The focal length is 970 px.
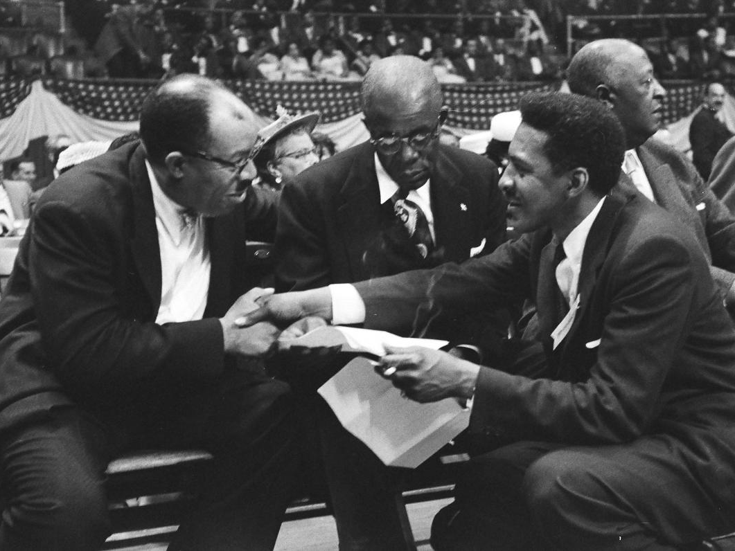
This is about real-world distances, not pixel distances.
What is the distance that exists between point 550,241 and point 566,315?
0.85 feet

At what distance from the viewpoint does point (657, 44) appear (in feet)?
51.7

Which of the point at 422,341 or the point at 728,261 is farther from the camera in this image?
the point at 728,261

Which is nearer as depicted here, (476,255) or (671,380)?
(671,380)

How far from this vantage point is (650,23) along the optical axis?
52.7ft

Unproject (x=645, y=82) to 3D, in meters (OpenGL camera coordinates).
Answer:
(0.92, 0.64, -3.21)

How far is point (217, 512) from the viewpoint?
2633 mm

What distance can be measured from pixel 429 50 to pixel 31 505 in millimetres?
13516

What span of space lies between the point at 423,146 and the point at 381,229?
0.92 ft

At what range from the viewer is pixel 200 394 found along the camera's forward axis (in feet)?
8.80

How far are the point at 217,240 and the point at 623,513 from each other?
52.3 inches

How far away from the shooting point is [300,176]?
298 cm

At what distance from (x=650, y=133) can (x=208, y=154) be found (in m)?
1.51

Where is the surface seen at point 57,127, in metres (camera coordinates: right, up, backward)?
(-3.50, 1.67, -11.04)

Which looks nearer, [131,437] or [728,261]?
[131,437]

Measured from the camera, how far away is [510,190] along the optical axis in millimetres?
2460

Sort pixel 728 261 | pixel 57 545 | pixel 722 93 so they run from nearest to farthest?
pixel 57 545
pixel 728 261
pixel 722 93

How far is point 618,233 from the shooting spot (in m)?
2.33

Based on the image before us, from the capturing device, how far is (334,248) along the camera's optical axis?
293 cm

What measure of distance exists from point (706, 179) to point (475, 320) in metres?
9.02

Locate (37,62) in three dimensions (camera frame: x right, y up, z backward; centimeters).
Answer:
(-420, 272, -1249)

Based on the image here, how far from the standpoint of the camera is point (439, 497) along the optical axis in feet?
10.3

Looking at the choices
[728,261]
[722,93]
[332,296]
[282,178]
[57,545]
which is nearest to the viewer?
[57,545]
